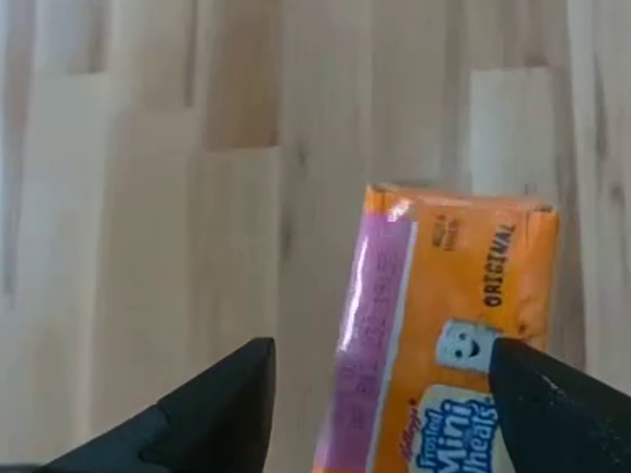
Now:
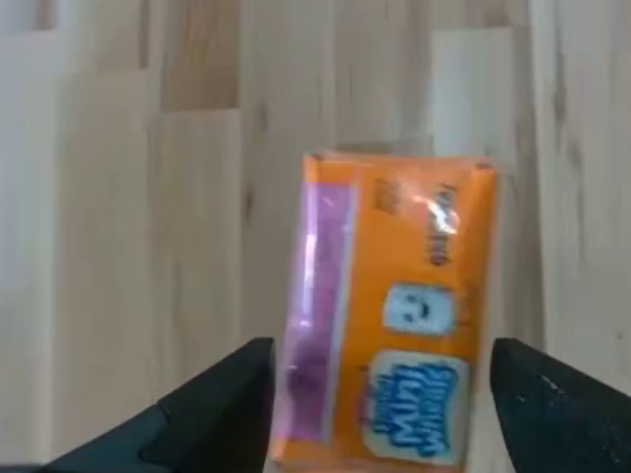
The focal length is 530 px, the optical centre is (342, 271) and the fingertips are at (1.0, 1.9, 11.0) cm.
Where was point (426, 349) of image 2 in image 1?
[475, 386]
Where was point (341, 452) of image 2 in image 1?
out of view
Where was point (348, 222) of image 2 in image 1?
[405, 255]
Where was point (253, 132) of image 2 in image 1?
[292, 170]
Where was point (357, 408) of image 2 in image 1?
[403, 442]
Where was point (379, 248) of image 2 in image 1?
[433, 283]
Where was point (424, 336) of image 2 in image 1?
[474, 373]
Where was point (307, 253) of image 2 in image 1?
[360, 284]
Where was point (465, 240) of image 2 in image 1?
[522, 281]
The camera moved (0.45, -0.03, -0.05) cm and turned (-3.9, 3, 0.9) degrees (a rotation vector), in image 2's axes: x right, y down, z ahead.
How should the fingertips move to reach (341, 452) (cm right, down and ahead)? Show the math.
Match in image 1: out of view, so can't triangulate
Depth by eye ~ 10.9 cm
Right of the camera = (x - centre x) * depth / focal length = (341 - 342) * 10.9 / 530 = 0.0 cm
Down from the camera = (y - centre y) * depth / focal length = (452 - 271) * 10.9 / 530 = 3.7 cm
Offset = (right, down, depth) - fingertips = (0.0, 3.7, 10.9) - (1.0, 1.9, 11.0) = (-1.0, 1.8, -0.1) cm
Would the fingertips close on that exact spot? maybe
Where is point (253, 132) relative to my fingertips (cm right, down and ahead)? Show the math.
Match in image 1: (292, 170)
Lens distortion: small
With the camera's turn undone = (292, 170) rotated by (3.9, -3, -0.9) degrees = (261, 132)
Shift in x = 261 - 253 = 8 px, too small to triangulate
Depth by eye ~ 24.2 cm
Right of the camera = (x - centre x) * depth / focal length = (253 - 342) * 24.2 / 530 = -4.1 cm
Down from the camera = (y - centre y) * depth / focal length = (132 - 271) * 24.2 / 530 = -6.3 cm
Offset = (right, down, depth) - fingertips = (-4.1, -6.3, 24.2) - (1.0, 1.9, 11.0) = (-5.1, -8.2, 13.2) cm
Would the fingertips close on that exact spot? no
